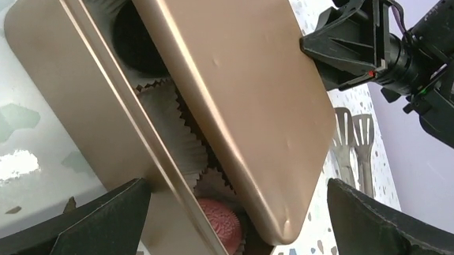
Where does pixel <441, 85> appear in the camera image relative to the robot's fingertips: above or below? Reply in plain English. Pixel <441, 85> appears above the robot's fingertips in the camera image.
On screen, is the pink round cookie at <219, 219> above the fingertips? No.
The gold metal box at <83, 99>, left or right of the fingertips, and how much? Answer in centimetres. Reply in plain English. In the left-right direction, the gold metal box at <83, 99> is displaced from the claw by 7 centimetres to the left.
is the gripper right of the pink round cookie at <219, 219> yes
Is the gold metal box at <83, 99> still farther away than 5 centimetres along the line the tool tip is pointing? no
